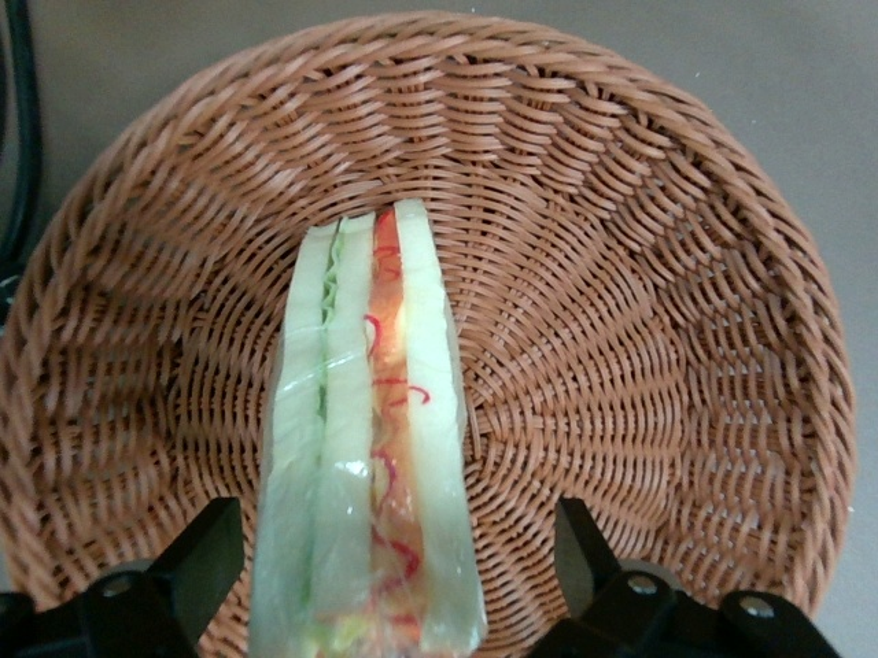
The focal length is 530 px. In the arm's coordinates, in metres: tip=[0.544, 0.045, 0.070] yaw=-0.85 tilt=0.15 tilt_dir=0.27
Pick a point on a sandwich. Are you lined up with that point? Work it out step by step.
Sandwich: pixel (372, 465)
Where the gripper would land: (403, 506)
Error right in the picture: about -0.007 m
Error up in the picture: about 0.022 m
Picture right, in the arm's axes = (cos(yaw), sin(yaw)) = (cos(-0.85), sin(-0.85)) = (0.660, -0.751)
Picture up, in the arm's axes = (-sin(yaw), cos(yaw)) = (0.751, 0.660)
Move = error right * picture right + error up * picture up = -0.007 * (0.660, -0.751) + 0.022 * (0.751, 0.660) = (0.012, 0.020) m
Goal = tip + move = (0.544, 0.045) + (0.012, 0.020) = (0.556, 0.065) m
Distance to move = sqrt(0.012^2 + 0.020^2) = 0.023 m
Lined up (within 0.02 m)? 0.023 >= 0.02, so no
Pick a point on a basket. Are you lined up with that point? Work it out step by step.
Basket: pixel (631, 274)
Where the gripper would land: (403, 506)
Error right in the picture: about 0.096 m
Error up in the picture: about 0.074 m
Picture right, in the arm's axes = (cos(yaw), sin(yaw)) = (cos(-0.85), sin(-0.85)) = (0.660, -0.751)
Picture up, in the arm's axes = (-sin(yaw), cos(yaw)) = (0.751, 0.660)
Move = error right * picture right + error up * picture up = 0.096 * (0.660, -0.751) + 0.074 * (0.751, 0.660) = (0.119, -0.023) m
Goal = tip + move = (0.544, 0.045) + (0.119, -0.023) = (0.663, 0.022) m
Distance to move = sqrt(0.119^2 + (-0.023)^2) = 0.121 m
Lined up (within 0.02 m)? 0.121 >= 0.02, so no
